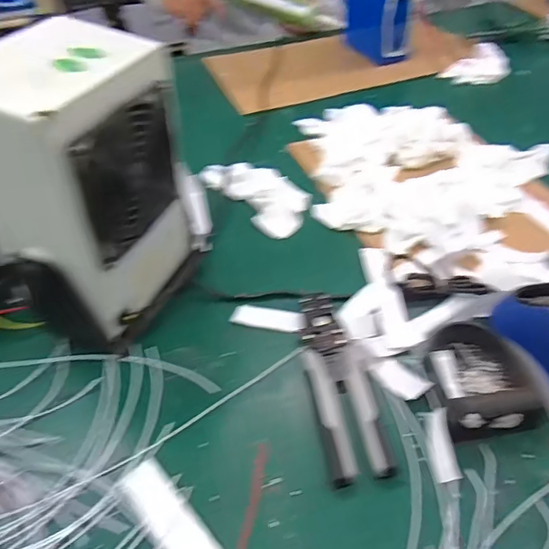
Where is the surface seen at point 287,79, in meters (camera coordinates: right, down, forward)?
(0.028, -0.364, 0.907)

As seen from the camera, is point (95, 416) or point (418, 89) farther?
point (418, 89)

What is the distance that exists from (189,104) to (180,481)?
0.615m

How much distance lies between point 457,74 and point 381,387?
66.0 centimetres

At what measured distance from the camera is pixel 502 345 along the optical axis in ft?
1.311

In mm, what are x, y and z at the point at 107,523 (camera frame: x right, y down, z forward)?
(-118, 178, 339)

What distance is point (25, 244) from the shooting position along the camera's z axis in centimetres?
39.2

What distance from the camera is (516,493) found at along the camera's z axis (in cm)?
32.9

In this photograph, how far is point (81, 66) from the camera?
0.347 metres

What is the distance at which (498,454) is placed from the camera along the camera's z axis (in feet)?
1.146

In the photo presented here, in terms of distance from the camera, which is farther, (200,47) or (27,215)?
(200,47)

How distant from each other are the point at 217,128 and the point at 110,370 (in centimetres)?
44.2

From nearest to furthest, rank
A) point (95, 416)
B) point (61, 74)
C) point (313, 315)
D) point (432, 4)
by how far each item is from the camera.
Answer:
point (61, 74)
point (95, 416)
point (313, 315)
point (432, 4)

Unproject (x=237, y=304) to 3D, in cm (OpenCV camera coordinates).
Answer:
(-3.7, 3.3, 49.9)

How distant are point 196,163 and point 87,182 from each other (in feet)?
1.142

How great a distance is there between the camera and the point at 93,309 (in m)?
0.428

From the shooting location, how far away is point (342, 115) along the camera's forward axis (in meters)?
0.753

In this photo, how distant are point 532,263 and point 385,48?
0.580m

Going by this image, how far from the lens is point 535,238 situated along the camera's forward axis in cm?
54.0

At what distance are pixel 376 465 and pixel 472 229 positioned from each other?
0.312 m

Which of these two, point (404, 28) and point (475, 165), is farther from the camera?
point (404, 28)

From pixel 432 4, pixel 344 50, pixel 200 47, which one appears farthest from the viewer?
pixel 200 47

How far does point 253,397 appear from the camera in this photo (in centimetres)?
40.9
